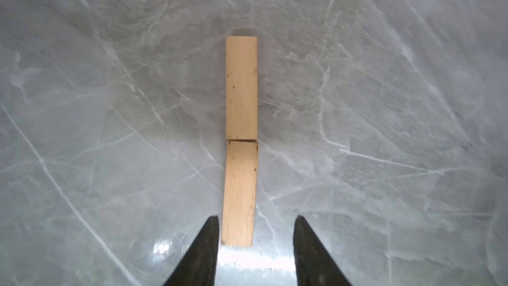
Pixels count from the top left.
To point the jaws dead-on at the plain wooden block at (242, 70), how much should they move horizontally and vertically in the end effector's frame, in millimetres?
Left 10 mm and up 51 mm
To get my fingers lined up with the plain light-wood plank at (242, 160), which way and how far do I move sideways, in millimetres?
Left 10 mm
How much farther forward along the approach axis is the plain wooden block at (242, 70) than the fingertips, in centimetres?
8.8 cm
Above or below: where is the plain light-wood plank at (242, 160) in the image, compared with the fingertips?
Above
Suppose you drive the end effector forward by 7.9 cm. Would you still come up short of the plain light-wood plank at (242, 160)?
Nope
